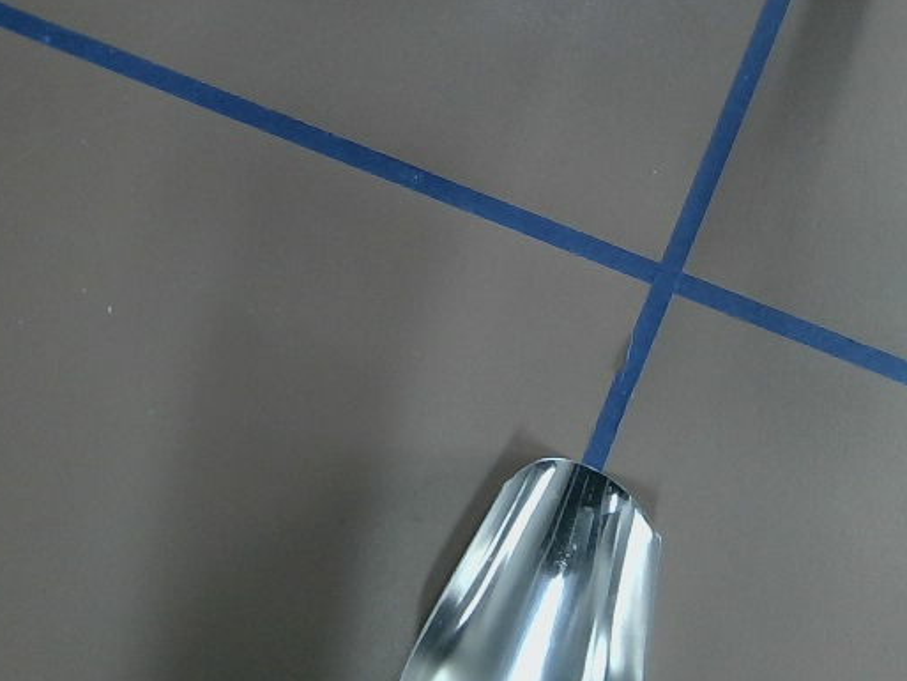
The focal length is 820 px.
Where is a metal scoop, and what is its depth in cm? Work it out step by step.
Location: (538, 628)
Opposite edges: (449, 581), (651, 608)
Apparent span = √((651 − 449)² + (608 − 581)²) = 204 px
Physical span ≈ 8.7 cm
Distance from the camera = focal length × physical span / apparent span = 820 × 8.7 / 204 = 35.0 cm
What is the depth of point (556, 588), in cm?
33.6
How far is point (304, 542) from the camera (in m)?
0.35
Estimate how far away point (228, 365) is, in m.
0.35
